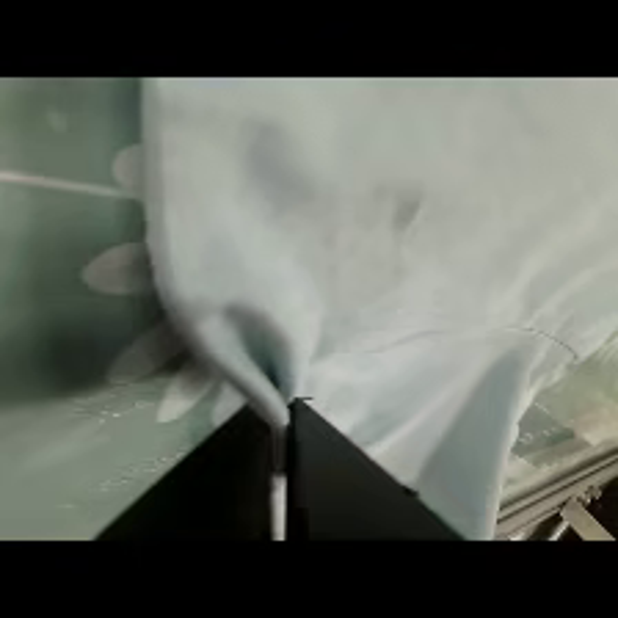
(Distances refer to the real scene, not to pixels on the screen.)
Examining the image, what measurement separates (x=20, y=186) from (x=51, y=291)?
0.86 inches

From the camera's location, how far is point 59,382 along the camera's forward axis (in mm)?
136

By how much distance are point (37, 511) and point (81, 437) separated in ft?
0.076

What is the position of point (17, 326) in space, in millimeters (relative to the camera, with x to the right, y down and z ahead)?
(-50, 1, 122)

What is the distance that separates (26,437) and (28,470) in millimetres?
11

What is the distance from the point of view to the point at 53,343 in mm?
129

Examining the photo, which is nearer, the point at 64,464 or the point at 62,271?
the point at 62,271

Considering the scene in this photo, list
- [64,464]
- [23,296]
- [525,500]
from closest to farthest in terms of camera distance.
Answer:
[23,296], [64,464], [525,500]

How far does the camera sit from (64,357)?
5.23 inches

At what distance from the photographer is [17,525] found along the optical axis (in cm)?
15.5

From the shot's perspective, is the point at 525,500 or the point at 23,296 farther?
the point at 525,500

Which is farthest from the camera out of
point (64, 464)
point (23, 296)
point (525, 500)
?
point (525, 500)

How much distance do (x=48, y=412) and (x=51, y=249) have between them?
40 millimetres

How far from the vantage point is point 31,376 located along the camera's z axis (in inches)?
5.16

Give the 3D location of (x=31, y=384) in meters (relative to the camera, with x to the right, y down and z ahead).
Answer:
(-0.051, 0.013, 0.132)

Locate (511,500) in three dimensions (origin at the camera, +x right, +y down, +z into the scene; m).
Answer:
(0.151, 0.123, 0.448)

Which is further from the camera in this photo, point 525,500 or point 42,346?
point 525,500

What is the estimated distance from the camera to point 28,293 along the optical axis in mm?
120

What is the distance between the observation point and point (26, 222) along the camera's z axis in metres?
0.111

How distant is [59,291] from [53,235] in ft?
0.039

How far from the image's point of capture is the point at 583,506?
608 millimetres

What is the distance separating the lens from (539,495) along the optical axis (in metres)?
0.493
